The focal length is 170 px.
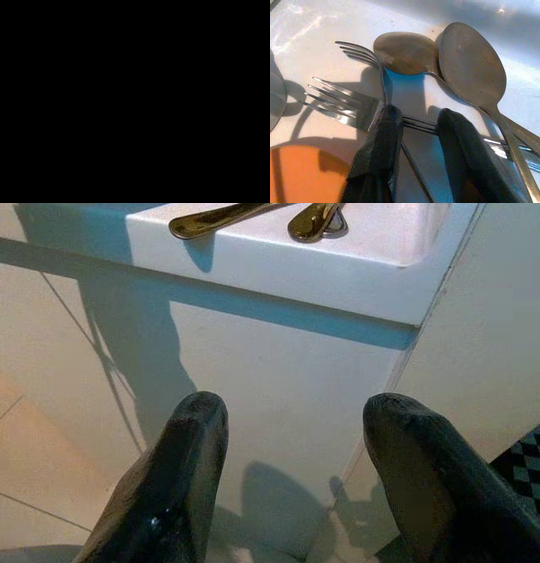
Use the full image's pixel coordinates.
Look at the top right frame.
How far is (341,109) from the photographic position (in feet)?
0.438

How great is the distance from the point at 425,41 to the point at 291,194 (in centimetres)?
13.9

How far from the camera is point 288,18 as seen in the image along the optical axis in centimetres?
19.3

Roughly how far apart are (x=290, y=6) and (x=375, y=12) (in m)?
0.117

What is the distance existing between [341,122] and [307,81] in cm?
5.7

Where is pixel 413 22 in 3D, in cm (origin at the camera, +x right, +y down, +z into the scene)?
(0.6, -6.9, 14.8)

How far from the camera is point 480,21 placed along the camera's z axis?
118mm

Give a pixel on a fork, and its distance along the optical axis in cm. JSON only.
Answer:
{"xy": [343, 105], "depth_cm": 13.4}

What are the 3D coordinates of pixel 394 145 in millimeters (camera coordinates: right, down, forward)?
(-5, 17, 67)

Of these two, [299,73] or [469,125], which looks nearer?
[469,125]

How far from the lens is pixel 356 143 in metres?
0.121

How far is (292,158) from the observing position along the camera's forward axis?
111mm

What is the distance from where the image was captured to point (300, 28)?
18.4 cm

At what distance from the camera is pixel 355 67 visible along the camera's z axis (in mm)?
148

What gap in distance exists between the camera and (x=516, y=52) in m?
0.117

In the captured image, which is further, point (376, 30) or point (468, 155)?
point (376, 30)

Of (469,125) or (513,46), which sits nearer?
(469,125)
